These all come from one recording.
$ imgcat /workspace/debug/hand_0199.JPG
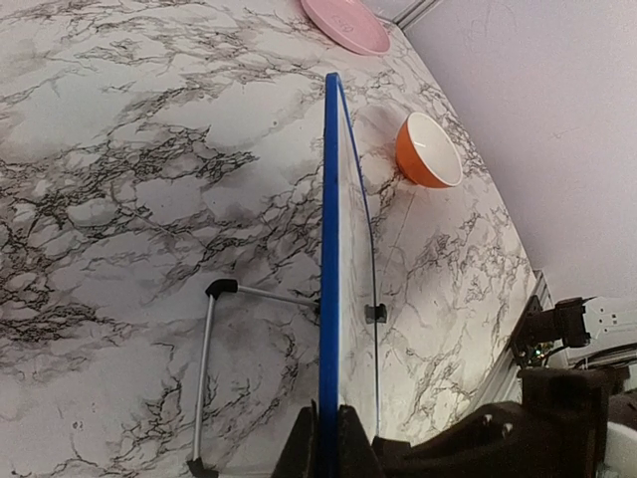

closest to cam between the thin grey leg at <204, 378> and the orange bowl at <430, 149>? thin grey leg
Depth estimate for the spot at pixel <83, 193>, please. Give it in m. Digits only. 0.210
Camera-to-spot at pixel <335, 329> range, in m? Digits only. 0.101
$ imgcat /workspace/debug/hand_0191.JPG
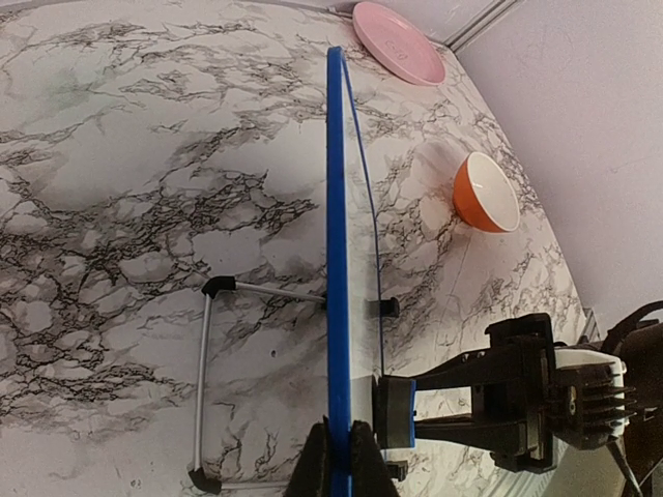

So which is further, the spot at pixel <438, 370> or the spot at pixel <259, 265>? spot at pixel <259, 265>
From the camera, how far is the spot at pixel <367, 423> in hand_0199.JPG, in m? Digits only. 0.291
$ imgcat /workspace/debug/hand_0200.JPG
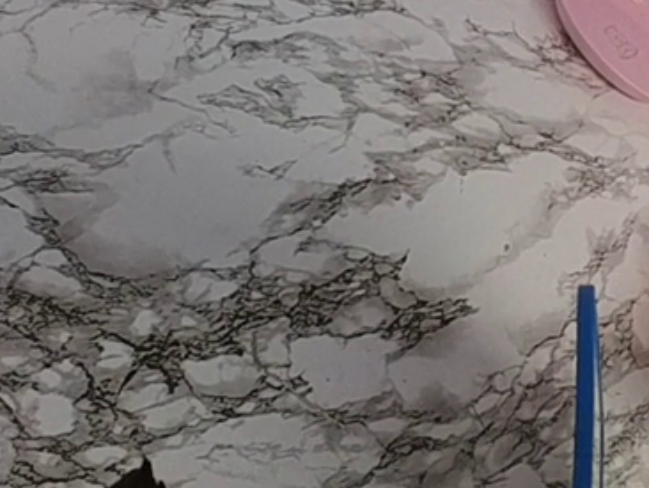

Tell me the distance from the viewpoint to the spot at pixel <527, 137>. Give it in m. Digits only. 0.451
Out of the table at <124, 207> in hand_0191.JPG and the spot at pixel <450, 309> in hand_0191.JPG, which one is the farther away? spot at pixel <450, 309> in hand_0191.JPG
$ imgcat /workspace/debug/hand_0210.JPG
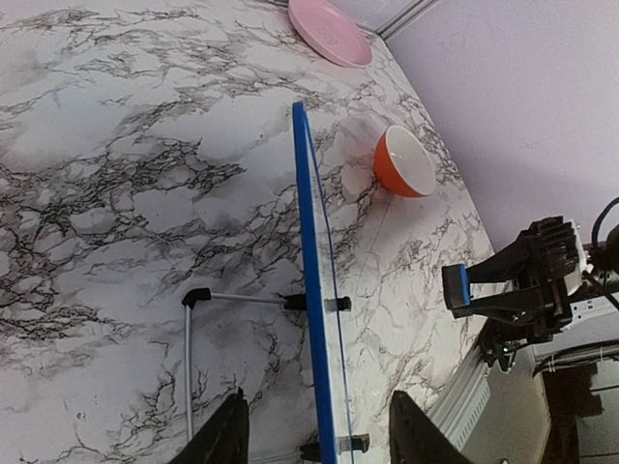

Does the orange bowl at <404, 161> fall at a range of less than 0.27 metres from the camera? no
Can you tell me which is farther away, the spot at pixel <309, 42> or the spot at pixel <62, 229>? spot at pixel <309, 42>
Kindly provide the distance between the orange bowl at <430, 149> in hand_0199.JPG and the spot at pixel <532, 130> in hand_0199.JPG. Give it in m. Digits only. 0.370
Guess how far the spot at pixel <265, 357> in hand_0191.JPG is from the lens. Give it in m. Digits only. 0.255
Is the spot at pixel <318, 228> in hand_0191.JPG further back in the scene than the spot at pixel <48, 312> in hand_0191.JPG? yes
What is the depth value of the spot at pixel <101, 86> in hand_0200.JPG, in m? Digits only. 0.349
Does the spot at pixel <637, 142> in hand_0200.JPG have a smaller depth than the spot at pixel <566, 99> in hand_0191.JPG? yes
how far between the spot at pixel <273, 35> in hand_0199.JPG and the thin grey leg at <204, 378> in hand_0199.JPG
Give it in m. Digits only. 0.428
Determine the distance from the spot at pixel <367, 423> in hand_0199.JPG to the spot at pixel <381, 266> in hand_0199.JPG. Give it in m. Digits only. 0.170
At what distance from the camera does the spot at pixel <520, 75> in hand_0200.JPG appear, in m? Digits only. 0.480
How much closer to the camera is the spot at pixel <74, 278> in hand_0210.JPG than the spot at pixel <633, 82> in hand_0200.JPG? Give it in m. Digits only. 0.331
